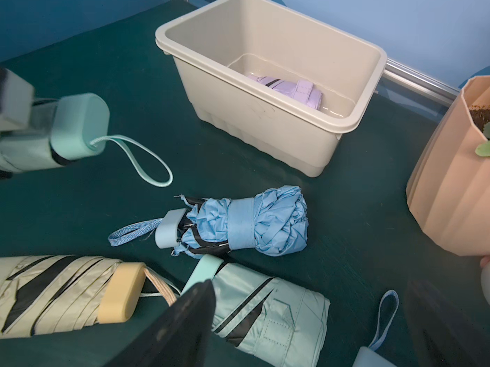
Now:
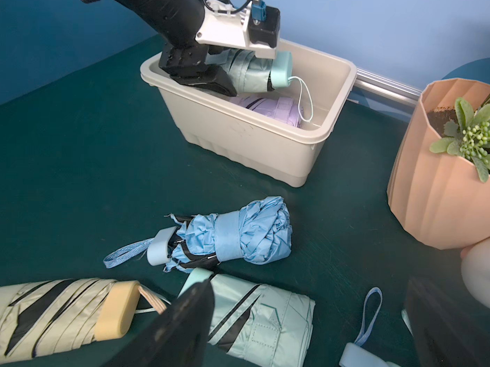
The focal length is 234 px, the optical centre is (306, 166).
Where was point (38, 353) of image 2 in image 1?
[37, 332]
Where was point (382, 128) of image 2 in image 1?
[403, 122]
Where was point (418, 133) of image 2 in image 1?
[457, 132]
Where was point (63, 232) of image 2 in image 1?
[66, 204]
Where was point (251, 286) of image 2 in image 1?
[264, 278]
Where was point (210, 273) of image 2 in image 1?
[220, 262]
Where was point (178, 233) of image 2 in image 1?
[189, 215]
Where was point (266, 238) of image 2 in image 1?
[282, 230]
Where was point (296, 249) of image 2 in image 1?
[310, 242]
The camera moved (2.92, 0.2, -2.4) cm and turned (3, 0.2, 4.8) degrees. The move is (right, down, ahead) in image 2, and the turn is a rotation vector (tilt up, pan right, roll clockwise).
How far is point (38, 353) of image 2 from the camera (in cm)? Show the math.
Match in image 1: (37, 332)
Lens distortion: small, but non-square pixels can throw off triangulation
Estimated depth ≈ 23.4 cm
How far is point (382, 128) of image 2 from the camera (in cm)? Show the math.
Match in image 1: (403, 122)
Lens distortion: small
With the camera's turn undone = (403, 122) rotated by (-3, -0.2, -4.8) degrees = (398, 127)
Shift in x = 398 - 382 = 16 px
Pixels from centre = 398 - 306 = 92 px
Depth = (focal length * move right - pixels from centre * move ahead) / shift = (234 * 2.92 - 92 * (-2.4)) / 16 = (683.28 - (-220.8)) / 16 = 904.08 / 16 = 56.5 cm
